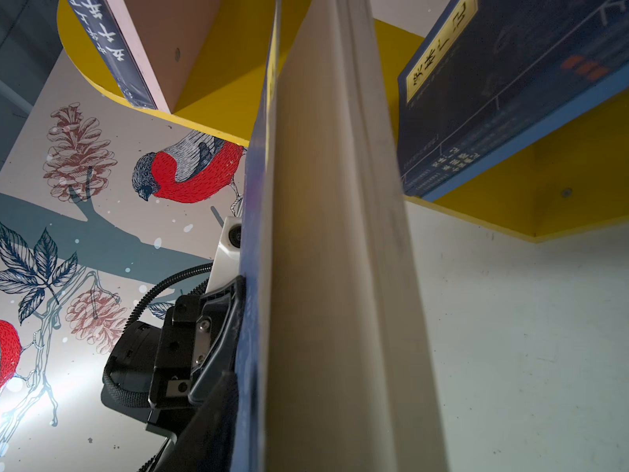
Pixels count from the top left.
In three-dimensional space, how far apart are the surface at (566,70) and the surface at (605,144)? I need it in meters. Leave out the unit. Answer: 0.184
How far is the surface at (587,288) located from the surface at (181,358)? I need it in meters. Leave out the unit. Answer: 0.341
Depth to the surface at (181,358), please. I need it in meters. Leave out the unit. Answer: 0.180
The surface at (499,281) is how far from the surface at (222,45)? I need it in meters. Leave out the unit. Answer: 0.405
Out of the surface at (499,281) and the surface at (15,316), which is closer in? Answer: surface at (499,281)
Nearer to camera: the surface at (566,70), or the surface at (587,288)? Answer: surface at (566,70)
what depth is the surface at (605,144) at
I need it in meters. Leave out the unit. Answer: 0.257
